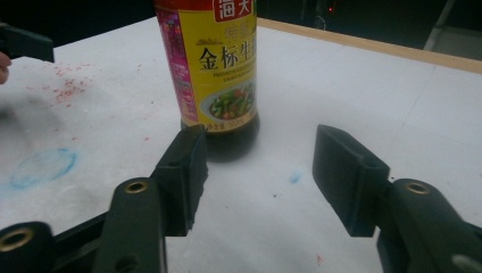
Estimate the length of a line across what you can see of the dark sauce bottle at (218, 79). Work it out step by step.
Real size ≈ 5.4 cm
Opposite edges: (173, 81), (255, 78)
Apparent size = √((255 − 173)² + (81 − 78)²) = 82 px
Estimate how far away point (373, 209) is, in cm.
7.6
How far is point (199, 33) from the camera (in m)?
0.13
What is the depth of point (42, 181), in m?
0.20
